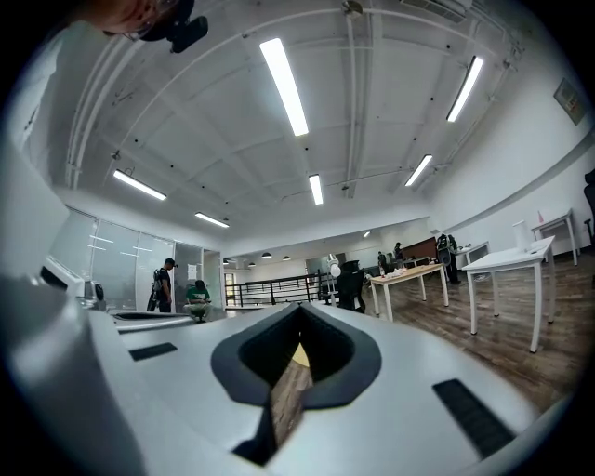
I need to know which of the surface at (352,237) and the lamp located at (335,271) is farther from the camera.
Options: the lamp located at (335,271) | the surface at (352,237)
the surface at (352,237)
I need to know which of the surface at (207,170) and the surface at (210,276) is farther from the camera.
Options: the surface at (210,276) | the surface at (207,170)
the surface at (210,276)
I need to know which of the surface at (350,147) and the surface at (395,165) is farther from the camera.
Options: the surface at (395,165) | the surface at (350,147)
the surface at (395,165)
